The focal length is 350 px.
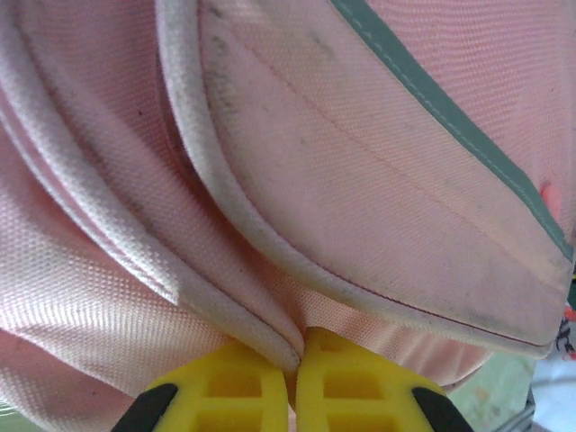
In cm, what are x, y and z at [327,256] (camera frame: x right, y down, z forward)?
(0.9, 1.0, 8.2)

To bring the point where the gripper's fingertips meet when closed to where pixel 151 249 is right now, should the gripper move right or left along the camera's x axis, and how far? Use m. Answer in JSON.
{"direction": "left", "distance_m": 0.024}

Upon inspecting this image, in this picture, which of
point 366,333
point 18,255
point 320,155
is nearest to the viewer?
point 18,255

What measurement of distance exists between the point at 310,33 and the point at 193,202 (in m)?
0.045

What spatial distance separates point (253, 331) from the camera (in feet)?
0.224

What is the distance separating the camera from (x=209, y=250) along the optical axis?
6.6 cm

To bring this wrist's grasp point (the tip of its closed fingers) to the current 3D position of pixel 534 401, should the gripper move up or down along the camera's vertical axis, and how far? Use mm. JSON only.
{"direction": "down", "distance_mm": 344}

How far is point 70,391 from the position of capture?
0.082 m

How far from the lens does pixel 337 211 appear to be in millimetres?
86

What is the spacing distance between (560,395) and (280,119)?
87.1 cm

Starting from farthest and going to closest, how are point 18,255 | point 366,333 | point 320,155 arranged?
point 366,333, point 320,155, point 18,255

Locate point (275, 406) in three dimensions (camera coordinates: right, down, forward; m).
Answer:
(-0.002, 0.032, 0.058)

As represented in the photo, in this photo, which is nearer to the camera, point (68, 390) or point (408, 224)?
point (68, 390)

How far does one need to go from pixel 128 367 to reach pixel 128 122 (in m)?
0.055

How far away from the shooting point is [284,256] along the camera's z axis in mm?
74

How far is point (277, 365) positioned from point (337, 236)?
3.2 cm

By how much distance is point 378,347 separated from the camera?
0.358 ft

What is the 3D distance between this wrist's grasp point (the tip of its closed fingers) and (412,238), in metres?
0.043

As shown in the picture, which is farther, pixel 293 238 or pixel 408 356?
pixel 408 356

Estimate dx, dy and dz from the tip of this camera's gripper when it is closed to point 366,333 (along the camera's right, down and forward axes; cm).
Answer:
(2.2, 0.5, 0.9)

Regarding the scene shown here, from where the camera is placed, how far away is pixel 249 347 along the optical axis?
7.7 centimetres

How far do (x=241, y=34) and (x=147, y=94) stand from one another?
0.022m

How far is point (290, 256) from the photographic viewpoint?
0.244 feet

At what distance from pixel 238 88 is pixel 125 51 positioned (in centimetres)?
2.0

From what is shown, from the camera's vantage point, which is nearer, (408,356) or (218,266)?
(218,266)

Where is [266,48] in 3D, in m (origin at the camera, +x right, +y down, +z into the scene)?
(-0.004, -0.035, 0.073)

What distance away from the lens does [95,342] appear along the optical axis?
2.97 inches
